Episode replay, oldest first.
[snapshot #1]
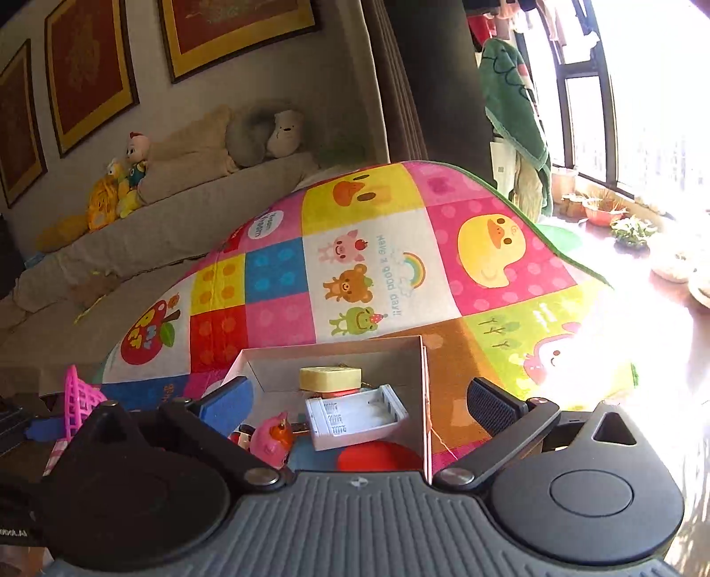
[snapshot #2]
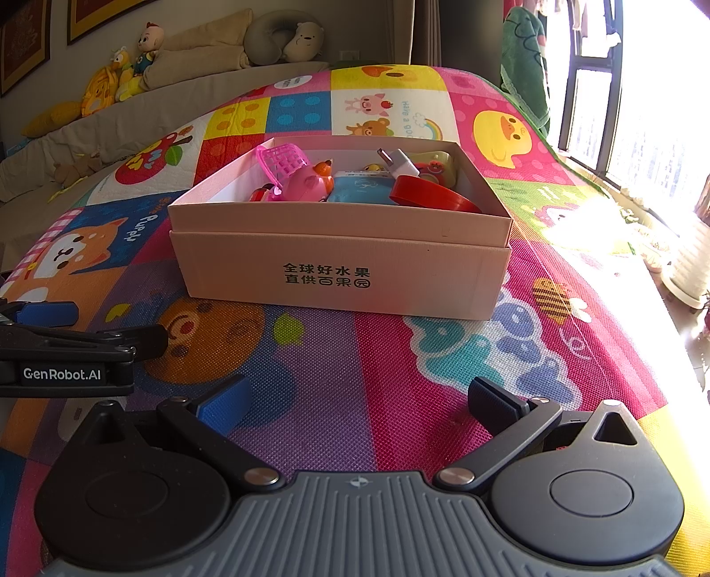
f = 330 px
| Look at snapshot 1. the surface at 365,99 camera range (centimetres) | 70.5 |
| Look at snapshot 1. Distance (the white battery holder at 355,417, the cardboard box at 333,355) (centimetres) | 9.5 |
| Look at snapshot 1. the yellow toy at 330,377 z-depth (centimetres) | 27.2 |
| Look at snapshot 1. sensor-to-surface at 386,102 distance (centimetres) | 68.5 |
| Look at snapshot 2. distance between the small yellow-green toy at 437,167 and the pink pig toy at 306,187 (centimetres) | 12.7 |
